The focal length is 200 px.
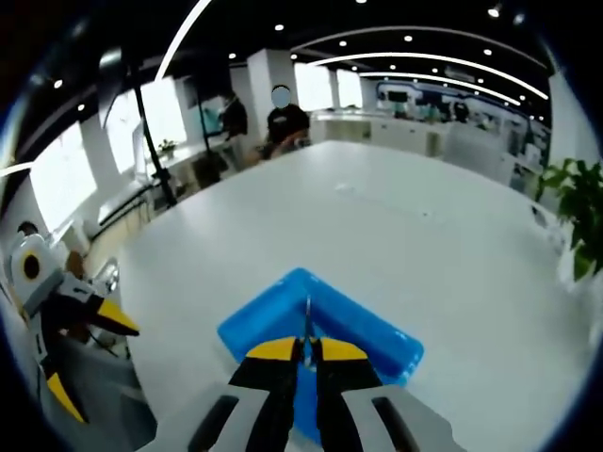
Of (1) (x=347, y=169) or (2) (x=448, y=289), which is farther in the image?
(1) (x=347, y=169)

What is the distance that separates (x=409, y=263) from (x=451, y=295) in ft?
0.291

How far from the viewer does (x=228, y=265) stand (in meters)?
0.333

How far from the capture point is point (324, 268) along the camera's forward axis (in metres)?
0.302

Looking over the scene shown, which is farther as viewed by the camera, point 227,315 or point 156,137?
point 156,137

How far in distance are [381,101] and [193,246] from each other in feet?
18.930

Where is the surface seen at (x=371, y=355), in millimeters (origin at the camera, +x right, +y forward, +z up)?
(73, 183, -124)

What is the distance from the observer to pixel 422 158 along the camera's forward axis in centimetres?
72.6

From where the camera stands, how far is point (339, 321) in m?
0.217

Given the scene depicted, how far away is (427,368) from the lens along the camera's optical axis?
0.519 feet

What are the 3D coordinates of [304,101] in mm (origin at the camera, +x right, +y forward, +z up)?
(5, 4116, 3538)

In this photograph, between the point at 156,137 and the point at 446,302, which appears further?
the point at 156,137

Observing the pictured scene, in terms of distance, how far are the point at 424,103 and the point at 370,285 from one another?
561.2 cm

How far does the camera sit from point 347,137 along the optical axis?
296.9cm

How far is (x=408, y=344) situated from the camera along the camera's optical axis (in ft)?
0.478

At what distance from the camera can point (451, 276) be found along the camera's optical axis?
0.250m

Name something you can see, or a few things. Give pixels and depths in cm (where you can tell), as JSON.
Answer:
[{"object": "white worktop", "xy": [377, 226], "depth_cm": 37.2}, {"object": "tweezers", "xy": [307, 317]}, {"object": "blue container", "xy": [377, 337], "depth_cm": 17.7}, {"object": "leafy plant", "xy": [575, 212]}]

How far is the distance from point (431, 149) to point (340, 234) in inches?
103.75
